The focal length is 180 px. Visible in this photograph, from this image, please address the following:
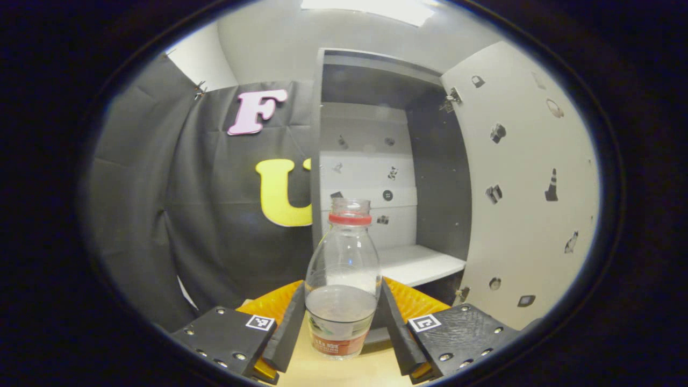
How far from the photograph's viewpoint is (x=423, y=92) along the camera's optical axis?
438 millimetres

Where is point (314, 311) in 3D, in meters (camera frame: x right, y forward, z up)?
(-0.021, 0.101, -0.099)

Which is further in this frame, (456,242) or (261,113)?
(261,113)

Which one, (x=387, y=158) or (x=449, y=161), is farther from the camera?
(x=387, y=158)

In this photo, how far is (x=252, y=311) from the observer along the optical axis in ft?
0.254

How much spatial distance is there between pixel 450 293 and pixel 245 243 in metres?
0.789

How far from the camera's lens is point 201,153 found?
61.2 cm

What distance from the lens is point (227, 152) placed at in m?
0.653

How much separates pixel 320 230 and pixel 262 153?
24.37 inches

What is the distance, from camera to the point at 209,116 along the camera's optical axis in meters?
0.641

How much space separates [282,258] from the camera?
2.112 feet

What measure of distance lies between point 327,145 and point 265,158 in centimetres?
31.2

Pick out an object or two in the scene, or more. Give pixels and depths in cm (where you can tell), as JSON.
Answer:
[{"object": "shelf", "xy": [414, 264], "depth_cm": 41.2}, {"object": "bottle", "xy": [342, 279], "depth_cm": 10.4}, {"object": "tabletop", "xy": [334, 374]}, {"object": "cabinet", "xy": [375, 162], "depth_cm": 60.4}, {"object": "door", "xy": [527, 188]}]

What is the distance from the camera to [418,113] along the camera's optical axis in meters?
0.542

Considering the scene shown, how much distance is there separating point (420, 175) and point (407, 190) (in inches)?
3.26

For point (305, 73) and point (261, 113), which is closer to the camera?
point (261, 113)

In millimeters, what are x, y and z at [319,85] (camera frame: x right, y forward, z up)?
(-46, 269, 249)

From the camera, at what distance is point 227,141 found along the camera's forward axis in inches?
26.01
